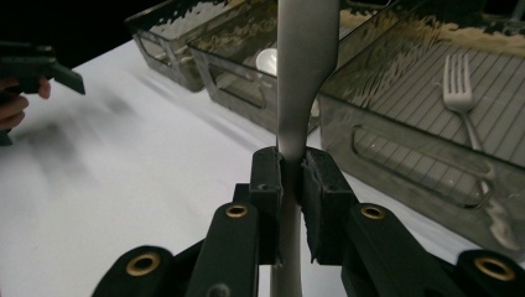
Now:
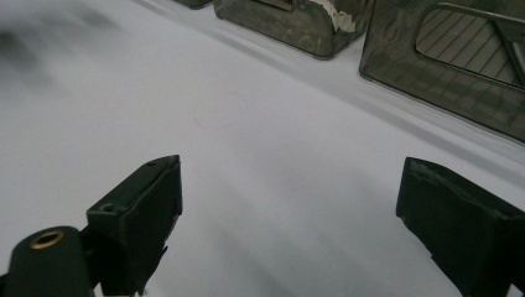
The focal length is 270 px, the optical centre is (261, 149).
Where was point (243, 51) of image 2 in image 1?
[229, 136]
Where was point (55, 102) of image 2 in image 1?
[84, 190]
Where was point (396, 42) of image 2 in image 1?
[340, 143]
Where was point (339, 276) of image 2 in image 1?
out of view
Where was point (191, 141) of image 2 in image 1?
[182, 228]
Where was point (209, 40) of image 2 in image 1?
[204, 125]
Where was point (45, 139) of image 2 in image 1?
[76, 225]
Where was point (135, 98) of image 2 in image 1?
[143, 186]
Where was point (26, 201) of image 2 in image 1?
[62, 282]
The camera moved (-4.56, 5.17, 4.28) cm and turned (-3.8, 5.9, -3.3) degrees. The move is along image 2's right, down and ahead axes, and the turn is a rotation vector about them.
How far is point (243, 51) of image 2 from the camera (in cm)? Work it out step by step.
Same point in image 1: (229, 136)
Lens distortion: small
Without the rotation = (229, 136) rotated by (3.8, -5.9, 3.3) degrees = (201, 115)
Disparity in y = 115 - 51 = 64 px
Pixels from centre = 115 - 149 = -34 px
Depth = (focal length × move down - pixels from centre × move ahead) / disparity = (270 × 5.17 - (-34) × 4.28) / 64 = (1395.9 - (-145.52)) / 64 = 1541.42 / 64 = 24.1 cm
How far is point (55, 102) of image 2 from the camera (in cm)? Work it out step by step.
Same point in image 1: (84, 190)
Lens distortion: small
Without the rotation = (84, 190) rotated by (3.8, -5.9, 3.3) degrees = (41, 163)
Disparity in y = 163 - 102 = 61 px
Pixels from centre = 163 - 149 = 14 px
Depth = (focal length × move down - pixels from centre × move ahead) / disparity = (270 × 5.17 - 14 × 4.28) / 61 = (1395.9 - 59.92) / 61 = 1335.98 / 61 = 21.9 cm
